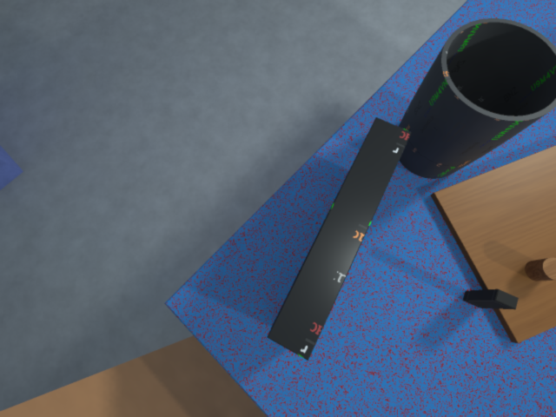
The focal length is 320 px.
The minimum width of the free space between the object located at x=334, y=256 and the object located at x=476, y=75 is 0.04 m.
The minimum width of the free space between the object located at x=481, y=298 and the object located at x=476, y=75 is 0.14 m.
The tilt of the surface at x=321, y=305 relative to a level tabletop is 0 degrees.
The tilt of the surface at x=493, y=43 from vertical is 1 degree.
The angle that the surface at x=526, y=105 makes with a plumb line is 1 degree.
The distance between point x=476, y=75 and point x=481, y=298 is 0.25 m.
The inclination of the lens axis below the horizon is 74 degrees.
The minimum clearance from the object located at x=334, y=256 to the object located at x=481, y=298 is 0.15 m.
